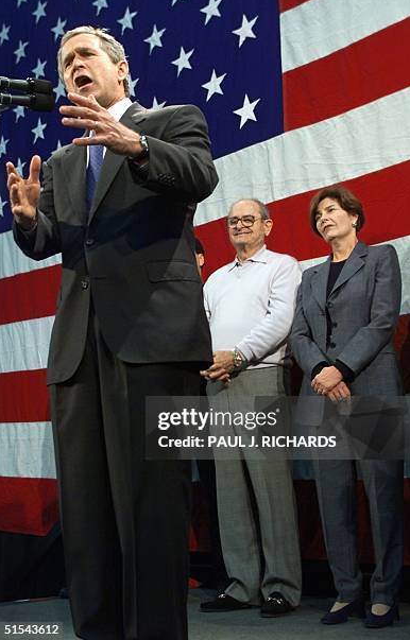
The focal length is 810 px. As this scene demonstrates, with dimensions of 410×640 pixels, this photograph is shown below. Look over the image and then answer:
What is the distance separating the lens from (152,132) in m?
1.53

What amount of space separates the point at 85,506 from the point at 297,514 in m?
2.00

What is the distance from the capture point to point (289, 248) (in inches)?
134

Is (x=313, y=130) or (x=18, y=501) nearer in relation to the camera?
(x=313, y=130)

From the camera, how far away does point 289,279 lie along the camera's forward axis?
306cm

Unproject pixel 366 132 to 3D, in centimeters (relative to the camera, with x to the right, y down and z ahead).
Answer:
(63, -74, 317)

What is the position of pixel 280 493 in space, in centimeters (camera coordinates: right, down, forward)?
(27, 62, 289)

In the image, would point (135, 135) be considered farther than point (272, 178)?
No

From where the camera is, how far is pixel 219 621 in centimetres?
270

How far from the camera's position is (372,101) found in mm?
3160

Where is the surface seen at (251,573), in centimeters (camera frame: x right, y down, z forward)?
(16, 90, 288)

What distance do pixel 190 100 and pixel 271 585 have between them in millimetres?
2239

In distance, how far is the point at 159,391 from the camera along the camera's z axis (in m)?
1.44

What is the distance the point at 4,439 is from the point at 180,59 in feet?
7.35

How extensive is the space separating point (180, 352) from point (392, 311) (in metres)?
1.39

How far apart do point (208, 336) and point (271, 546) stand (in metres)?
1.53

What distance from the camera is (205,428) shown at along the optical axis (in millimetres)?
3076

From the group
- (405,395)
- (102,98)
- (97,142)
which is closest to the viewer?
(97,142)

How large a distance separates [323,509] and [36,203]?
5.19ft

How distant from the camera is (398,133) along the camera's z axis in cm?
307

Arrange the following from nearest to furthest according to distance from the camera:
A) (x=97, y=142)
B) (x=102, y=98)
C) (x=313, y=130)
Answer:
(x=97, y=142)
(x=102, y=98)
(x=313, y=130)

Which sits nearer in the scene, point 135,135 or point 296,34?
point 135,135

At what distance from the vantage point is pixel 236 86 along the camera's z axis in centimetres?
365
